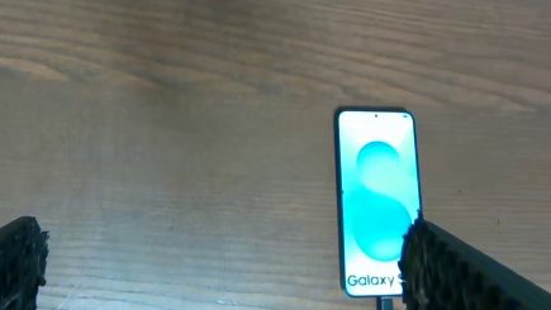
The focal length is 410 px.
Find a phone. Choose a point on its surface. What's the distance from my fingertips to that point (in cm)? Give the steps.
Where the fingertips would meet: pixel (223, 242), depth ≈ 9.5 cm
Phone: pixel (374, 129), depth ≈ 36.8 cm
Ahead = object depth - fingertip depth = 36.8 - 9.5 = 27.3 cm
Right of the fingertips ≈ 13.2 cm
Down from the fingertips ≈ -0.4 cm
Distance = √(ahead² + right² + down²) = √(27.3² + 13.2² + (-0.4)²) = 30.3 cm
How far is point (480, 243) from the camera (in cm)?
37.0
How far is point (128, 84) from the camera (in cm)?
34.9
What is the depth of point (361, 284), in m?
0.339
